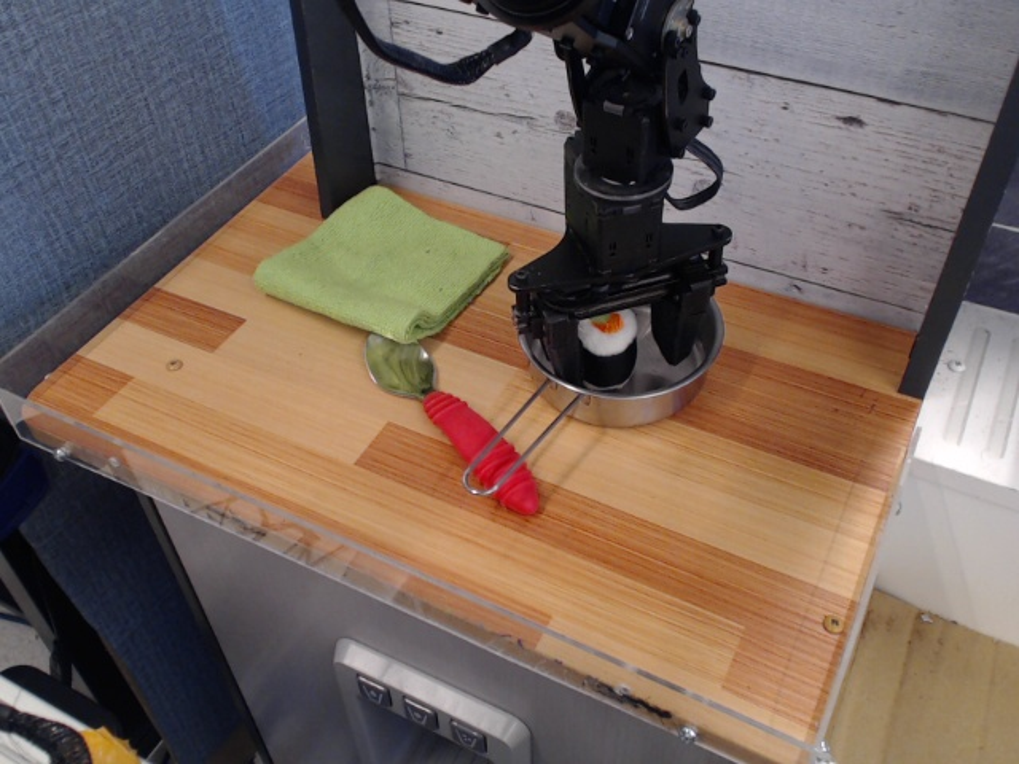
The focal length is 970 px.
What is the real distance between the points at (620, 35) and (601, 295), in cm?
14.1
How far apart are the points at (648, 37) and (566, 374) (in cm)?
16.9
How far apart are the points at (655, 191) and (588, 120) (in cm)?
3.8
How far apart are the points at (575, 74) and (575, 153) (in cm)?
4.3
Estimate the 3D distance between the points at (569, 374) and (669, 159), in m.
0.110
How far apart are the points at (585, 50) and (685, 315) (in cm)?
14.9
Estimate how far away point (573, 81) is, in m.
0.369
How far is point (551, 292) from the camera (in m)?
0.427
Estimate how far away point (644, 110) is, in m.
0.359
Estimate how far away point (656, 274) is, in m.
0.442
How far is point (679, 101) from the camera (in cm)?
35.6
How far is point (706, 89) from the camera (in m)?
0.378
